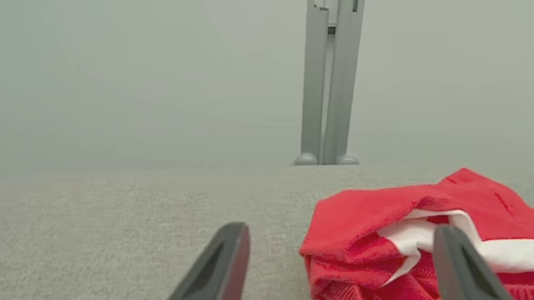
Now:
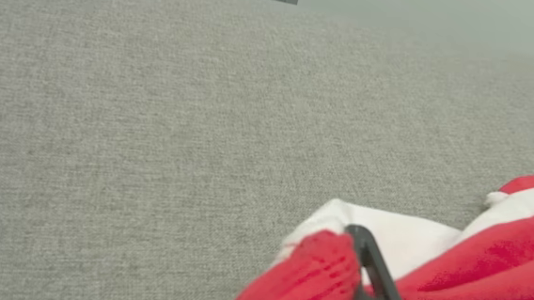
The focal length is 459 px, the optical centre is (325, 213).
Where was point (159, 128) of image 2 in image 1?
out of view
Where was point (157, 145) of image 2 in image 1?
out of view
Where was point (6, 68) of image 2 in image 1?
[140, 273]
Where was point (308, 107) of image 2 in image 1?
hidden
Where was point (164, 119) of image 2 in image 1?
[251, 295]
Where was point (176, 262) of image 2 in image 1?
out of view
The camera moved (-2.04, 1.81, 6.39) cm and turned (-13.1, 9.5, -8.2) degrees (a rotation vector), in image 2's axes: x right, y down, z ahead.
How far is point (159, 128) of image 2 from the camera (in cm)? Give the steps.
Same point in image 1: out of view, so can't triangulate
Estimated depth: about 19.6 cm
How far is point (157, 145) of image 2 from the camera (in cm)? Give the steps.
Same point in image 1: out of view, so can't triangulate
Estimated depth: about 19.0 cm
